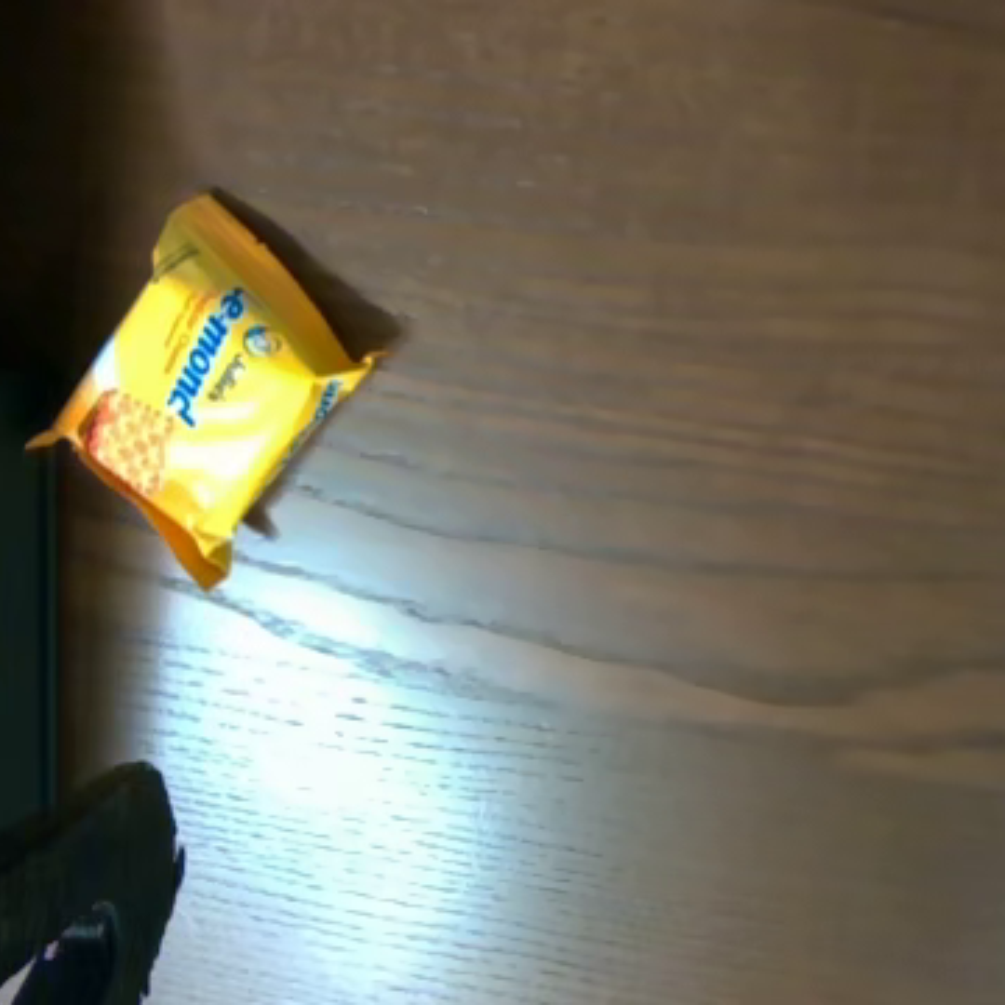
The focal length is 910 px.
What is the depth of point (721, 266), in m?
0.23
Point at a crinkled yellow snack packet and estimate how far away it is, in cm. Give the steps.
Pixel: (224, 372)
Edges: (126, 495), (285, 272)
Apparent size = sqrt((285 - 126)^2 + (495 - 272)^2) = 274 px
Real size: about 7.0 cm
Depth = focal length * real size / apparent size = 910 * 7.0 / 274 = 23.2 cm
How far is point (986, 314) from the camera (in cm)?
22.4
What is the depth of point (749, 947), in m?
0.27
